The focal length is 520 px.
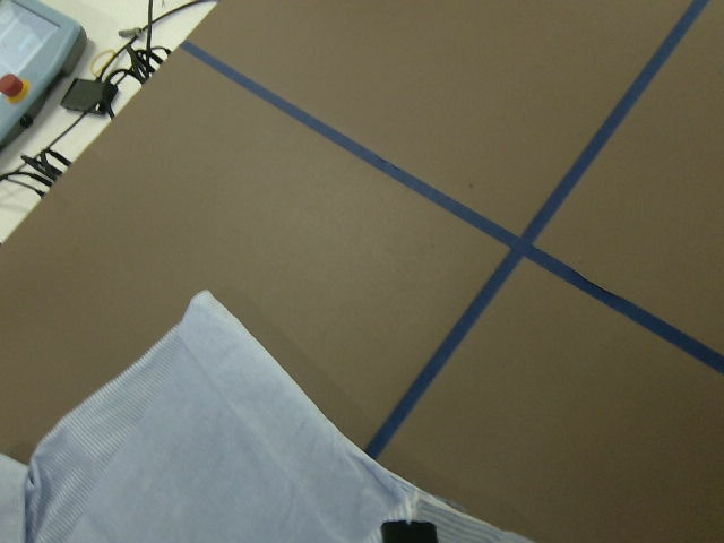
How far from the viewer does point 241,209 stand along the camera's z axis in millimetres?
440

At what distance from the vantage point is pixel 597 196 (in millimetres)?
365

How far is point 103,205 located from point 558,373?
1.357 ft

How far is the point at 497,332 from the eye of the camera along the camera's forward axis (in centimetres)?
34.9

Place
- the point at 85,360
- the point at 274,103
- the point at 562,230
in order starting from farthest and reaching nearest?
the point at 274,103
the point at 85,360
the point at 562,230

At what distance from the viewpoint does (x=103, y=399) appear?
0.403m

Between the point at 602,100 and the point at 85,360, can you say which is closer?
the point at 602,100

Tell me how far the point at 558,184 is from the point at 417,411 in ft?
0.619

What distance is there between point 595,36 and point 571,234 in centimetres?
17.4

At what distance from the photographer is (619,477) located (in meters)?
0.300

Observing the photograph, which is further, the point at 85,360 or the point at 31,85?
the point at 31,85

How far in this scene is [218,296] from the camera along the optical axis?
414mm

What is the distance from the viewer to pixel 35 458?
1.316ft

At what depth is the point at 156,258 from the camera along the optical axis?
444 mm

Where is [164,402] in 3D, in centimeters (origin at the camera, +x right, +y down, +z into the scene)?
(-14.8, 9.8, 38.9)

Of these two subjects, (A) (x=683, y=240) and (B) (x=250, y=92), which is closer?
(A) (x=683, y=240)

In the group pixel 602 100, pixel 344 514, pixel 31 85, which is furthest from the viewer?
pixel 31 85

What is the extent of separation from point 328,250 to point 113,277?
0.194 meters

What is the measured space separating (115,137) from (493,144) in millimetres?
362

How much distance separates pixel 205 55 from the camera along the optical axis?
523 millimetres

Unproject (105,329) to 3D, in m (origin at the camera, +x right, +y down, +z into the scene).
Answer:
(-0.212, 0.049, 0.431)

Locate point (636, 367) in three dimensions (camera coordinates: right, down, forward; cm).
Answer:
(16.7, 6.0, 31.9)

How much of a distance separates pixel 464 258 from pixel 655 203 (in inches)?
5.20
